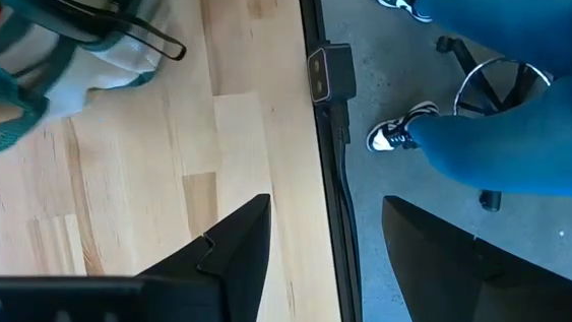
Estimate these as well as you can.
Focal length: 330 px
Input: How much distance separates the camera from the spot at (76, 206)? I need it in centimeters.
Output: 29.7
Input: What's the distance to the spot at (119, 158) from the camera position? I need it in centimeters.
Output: 30.1
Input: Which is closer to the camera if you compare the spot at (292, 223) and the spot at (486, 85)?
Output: spot at (292, 223)
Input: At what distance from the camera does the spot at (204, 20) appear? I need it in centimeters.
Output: 30.8
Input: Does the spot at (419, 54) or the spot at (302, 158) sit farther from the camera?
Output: spot at (419, 54)
